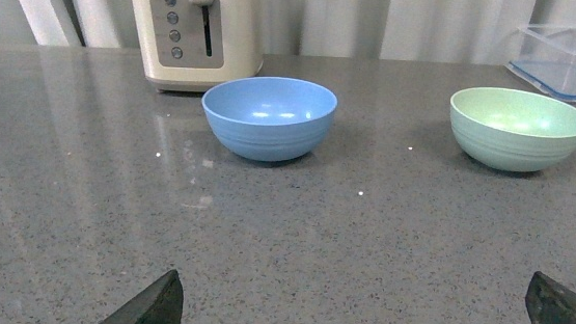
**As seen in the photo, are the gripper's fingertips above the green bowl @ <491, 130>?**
No.

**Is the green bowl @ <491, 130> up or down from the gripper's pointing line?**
The gripper should go down.

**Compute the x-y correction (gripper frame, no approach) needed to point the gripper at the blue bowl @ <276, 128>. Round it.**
You'd move 0.04 metres to the left and 0.06 metres down.

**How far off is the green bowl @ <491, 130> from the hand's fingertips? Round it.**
Close to 0.33 metres.

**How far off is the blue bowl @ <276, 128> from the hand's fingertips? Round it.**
Close to 0.28 metres.

